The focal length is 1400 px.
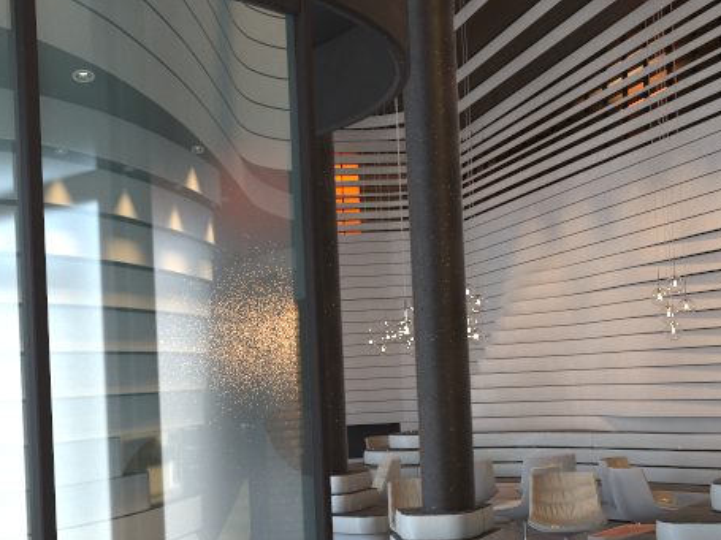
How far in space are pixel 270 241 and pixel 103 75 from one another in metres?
0.45

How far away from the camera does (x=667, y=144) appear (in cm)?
1386

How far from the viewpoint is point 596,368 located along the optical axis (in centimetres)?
1586

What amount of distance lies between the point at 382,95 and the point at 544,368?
1301 cm

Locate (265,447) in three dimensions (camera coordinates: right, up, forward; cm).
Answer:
(-18, -34, 266)

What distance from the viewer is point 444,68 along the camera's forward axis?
9.69 metres

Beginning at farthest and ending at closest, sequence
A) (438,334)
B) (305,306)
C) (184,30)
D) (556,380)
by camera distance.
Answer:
(556,380)
(438,334)
(305,306)
(184,30)

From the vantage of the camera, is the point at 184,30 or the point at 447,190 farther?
the point at 447,190

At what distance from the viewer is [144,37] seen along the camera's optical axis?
254 cm

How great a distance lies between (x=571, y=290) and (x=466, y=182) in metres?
4.95

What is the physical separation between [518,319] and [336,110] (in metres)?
13.2

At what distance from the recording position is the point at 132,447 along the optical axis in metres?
2.45

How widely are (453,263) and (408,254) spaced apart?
12.5 meters

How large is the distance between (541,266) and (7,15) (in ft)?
51.1

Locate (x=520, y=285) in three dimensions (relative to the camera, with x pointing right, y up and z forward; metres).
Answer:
(2.09, -0.21, 18.14)

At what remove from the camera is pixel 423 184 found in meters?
9.62

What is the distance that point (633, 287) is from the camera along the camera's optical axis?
585 inches

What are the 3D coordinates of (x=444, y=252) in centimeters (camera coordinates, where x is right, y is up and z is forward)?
(58, 12, 957)

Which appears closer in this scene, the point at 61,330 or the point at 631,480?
the point at 61,330

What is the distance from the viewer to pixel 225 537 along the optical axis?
2567 millimetres

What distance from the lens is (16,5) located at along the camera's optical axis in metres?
2.39

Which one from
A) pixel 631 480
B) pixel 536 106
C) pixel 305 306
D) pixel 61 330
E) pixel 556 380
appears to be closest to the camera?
pixel 61 330

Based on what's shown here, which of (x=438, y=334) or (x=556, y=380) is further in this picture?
(x=556, y=380)
